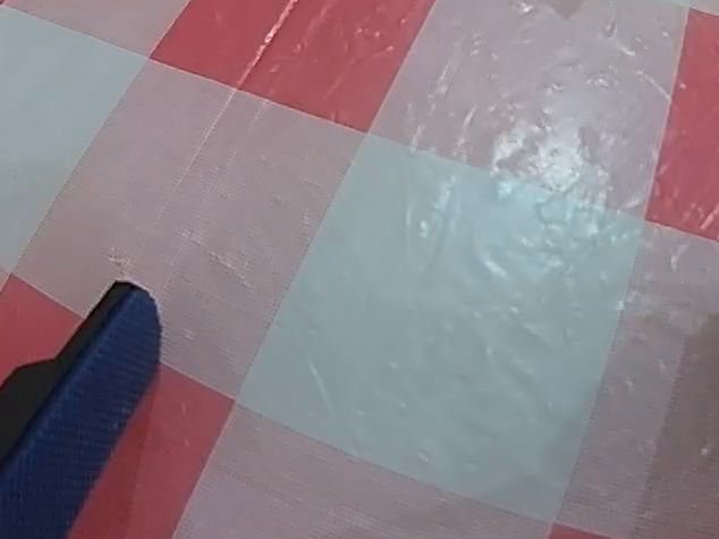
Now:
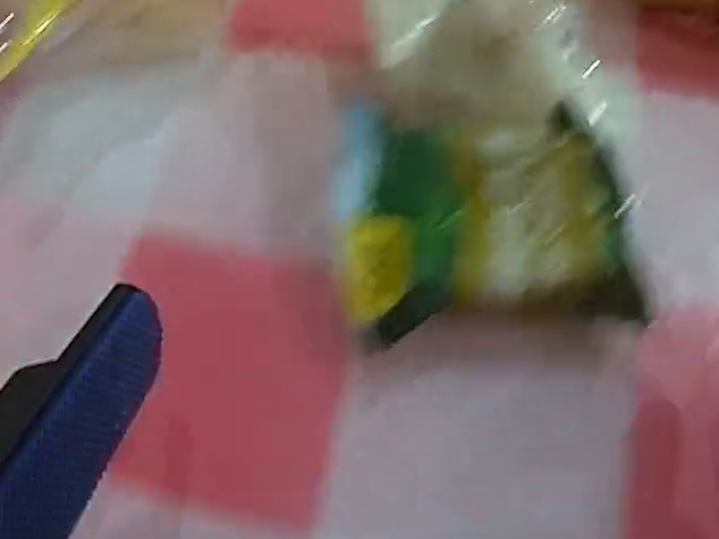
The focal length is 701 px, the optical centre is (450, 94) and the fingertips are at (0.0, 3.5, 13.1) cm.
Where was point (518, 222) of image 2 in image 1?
out of view
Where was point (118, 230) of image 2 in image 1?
[669, 7]
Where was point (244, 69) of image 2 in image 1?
out of view
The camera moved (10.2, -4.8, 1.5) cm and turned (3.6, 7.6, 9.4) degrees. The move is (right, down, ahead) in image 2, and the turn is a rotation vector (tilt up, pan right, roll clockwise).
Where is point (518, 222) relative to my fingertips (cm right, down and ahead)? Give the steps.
Same point in image 1: out of view, so can't triangulate
Depth by eye ~ 12.8 cm
Right of the camera = (x - centre x) * depth / focal length = (518 - 450) * 12.8 / 701 = 1.2 cm
Down from the camera = (y - centre y) * depth / focal length = (222 - 94) * 12.8 / 701 = 2.3 cm
From the fingertips = (right, down, depth) - fingertips = (1.2, 2.3, 12.8) - (0.0, 3.5, 13.1) = (1.2, -1.2, -0.3) cm
Would the fingertips close on that exact spot? maybe
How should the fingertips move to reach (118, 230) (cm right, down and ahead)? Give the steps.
Same point in image 1: (669, 7)
Lens distortion: too large to triangulate
Depth by eye ~ 14.6 cm
Right of the camera ~ -7.6 cm
Down from the camera ~ 3.1 cm
From the fingertips = (right, down, depth) - fingertips = (-7.6, 3.1, 14.6) - (0.0, 3.5, 13.1) = (-7.6, -0.4, 1.5) cm
Would the fingertips close on that exact spot? no
